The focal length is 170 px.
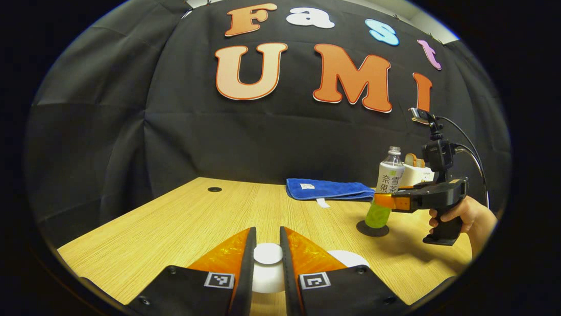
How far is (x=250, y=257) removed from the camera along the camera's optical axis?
0.091 m

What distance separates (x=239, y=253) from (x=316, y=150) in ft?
2.012

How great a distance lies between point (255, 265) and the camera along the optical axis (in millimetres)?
90

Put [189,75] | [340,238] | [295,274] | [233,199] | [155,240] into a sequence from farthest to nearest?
1. [189,75]
2. [233,199]
3. [340,238]
4. [155,240]
5. [295,274]

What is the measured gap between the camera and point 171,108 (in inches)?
22.80

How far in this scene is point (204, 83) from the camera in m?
0.593

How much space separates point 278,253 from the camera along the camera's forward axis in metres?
0.102

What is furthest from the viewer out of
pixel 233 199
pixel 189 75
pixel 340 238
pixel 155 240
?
pixel 189 75

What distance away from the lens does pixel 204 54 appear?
0.555m

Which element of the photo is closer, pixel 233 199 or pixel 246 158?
pixel 233 199

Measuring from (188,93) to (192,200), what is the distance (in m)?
0.521

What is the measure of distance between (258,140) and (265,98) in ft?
0.653

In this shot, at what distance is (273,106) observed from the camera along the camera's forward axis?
636mm

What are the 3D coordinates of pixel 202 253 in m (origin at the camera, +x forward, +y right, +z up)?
(0.219, -0.133, -0.194)

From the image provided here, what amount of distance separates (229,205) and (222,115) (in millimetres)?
420

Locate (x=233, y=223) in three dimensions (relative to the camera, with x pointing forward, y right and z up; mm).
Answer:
(359, -114, -182)

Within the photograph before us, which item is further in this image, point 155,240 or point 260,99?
point 260,99

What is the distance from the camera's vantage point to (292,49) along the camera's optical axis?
562 mm

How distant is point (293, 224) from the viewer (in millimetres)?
384

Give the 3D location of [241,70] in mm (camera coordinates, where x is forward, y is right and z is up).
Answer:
(595, -157, 426)

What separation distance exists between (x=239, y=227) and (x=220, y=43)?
84.2cm

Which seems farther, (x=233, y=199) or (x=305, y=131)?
(x=305, y=131)

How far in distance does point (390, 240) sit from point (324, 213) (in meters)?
0.225
